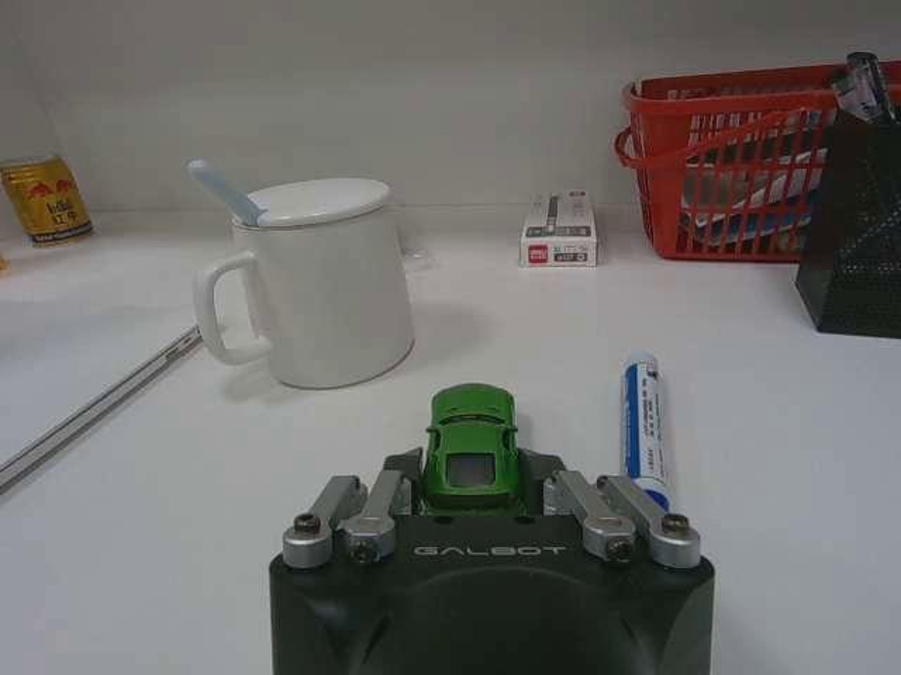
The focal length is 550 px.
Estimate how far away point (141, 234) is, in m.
0.63
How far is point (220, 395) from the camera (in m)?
0.30
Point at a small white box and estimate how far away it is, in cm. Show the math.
Position in the image: (561, 234)
Edge pixels: (520, 229), (596, 228)
Size in pixels = √((596 - 520)² + (229 - 228)²) = 76 px
Real size ≈ 5.9 cm
Depth = focal length · real size / size in pixels = 550 · 5.9 / 76 = 42.7 cm
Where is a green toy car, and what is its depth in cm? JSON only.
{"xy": [472, 446], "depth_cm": 18.7}
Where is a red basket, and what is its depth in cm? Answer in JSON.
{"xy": [748, 163], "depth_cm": 35.5}
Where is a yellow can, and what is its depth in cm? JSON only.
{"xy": [44, 198], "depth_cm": 58.0}
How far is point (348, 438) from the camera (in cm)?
26.1
